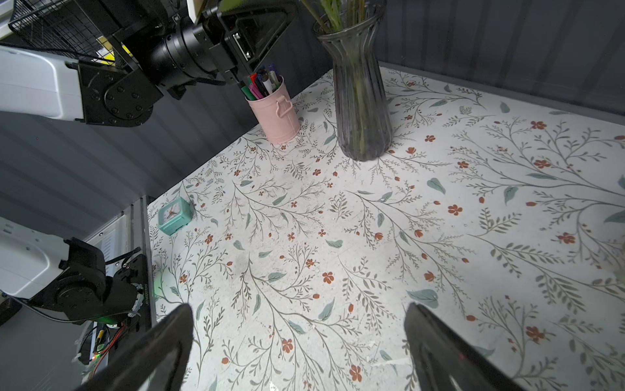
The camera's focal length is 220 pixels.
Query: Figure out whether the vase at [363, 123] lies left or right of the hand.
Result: Right
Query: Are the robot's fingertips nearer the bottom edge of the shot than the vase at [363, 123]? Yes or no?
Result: Yes
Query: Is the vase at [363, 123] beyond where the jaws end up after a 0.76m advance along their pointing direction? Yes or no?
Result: No
